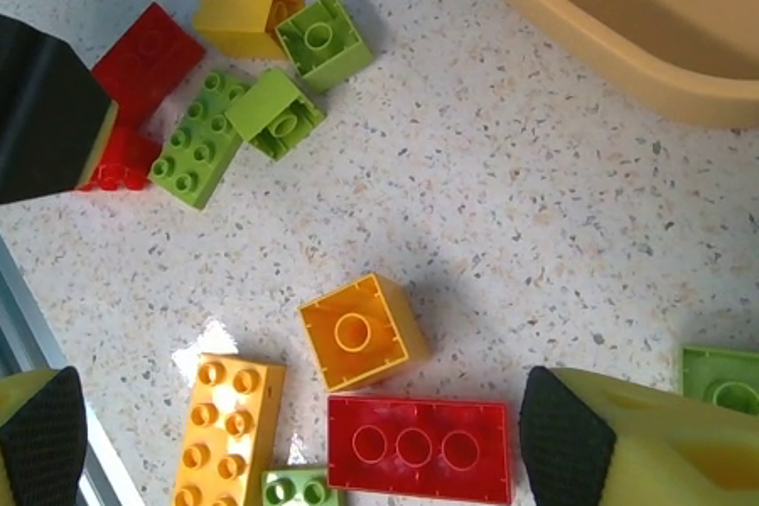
<question>Swiping on a touchscreen showing this image from the red lego at x=434, y=449 straight over to the yellow lego at x=228, y=441, would the swipe go right or left?
A. left
B. right</question>
<answer>A. left</answer>
<question>Moving the center of a region of interest from the red lego at x=434, y=449 over to the yellow lego at x=228, y=441, is the horizontal move to the left or right?
A. right
B. left</question>
<answer>B. left</answer>
